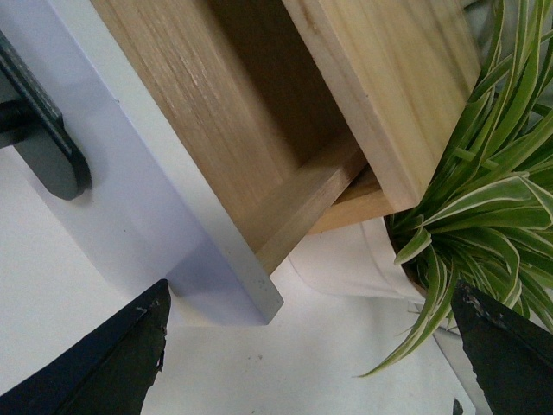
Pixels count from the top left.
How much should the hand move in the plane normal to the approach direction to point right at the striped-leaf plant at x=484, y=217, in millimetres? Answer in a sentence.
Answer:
Move the gripper 136 mm right and 53 mm down.
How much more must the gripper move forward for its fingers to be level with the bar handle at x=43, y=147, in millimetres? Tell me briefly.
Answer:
Roughly 10 mm ahead of the tips.
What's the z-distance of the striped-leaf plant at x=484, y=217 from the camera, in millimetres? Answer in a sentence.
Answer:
Its depth is about 238 mm.
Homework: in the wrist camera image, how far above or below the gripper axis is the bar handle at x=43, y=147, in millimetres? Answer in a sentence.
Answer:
That's 40 mm up, gripper frame.
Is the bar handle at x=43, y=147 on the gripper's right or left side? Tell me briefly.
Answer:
Should be left.
